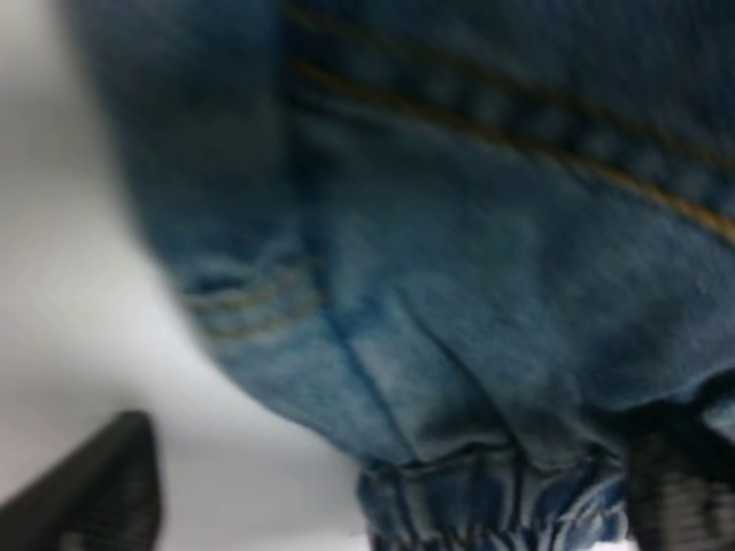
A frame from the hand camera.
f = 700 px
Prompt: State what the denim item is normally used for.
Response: Wearing as clothing

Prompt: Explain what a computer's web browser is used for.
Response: A web browser is used to open and view websites.

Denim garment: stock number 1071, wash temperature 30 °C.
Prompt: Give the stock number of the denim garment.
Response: The denim garment's stock number is 1071.

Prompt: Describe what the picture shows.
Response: A close-up of a blue denim garment with orange-yellow seams and a gathered section at the bottom, lying on a pale surface with dark, blurry gripper parts at the lower edge.

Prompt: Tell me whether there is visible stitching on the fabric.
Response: Yes, there are lines of stitching on the fabric.

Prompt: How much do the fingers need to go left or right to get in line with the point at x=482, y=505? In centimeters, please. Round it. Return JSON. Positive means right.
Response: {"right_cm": 2}

